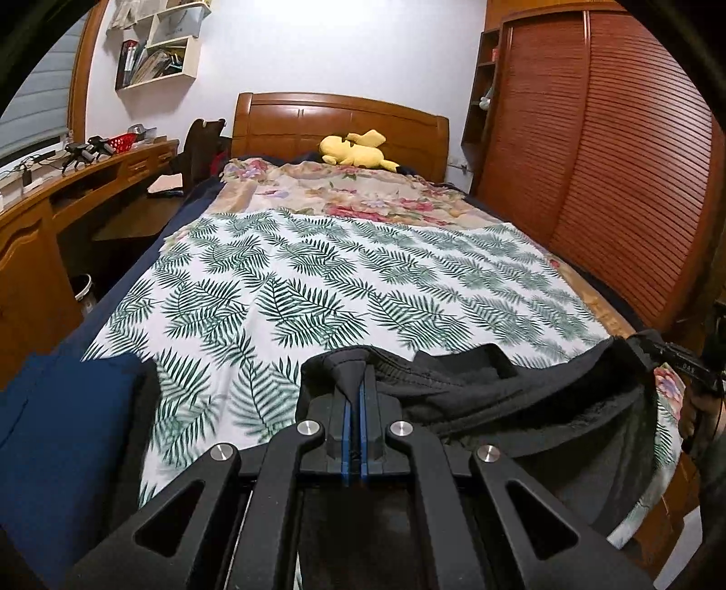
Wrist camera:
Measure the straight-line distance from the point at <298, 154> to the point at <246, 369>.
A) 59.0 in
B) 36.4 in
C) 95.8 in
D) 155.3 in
A
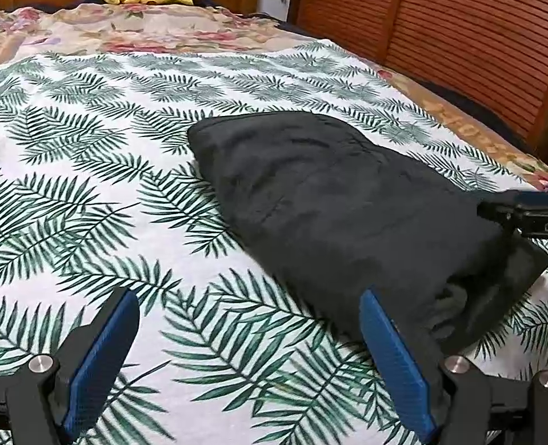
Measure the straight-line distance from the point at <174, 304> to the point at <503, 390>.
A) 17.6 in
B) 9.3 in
B
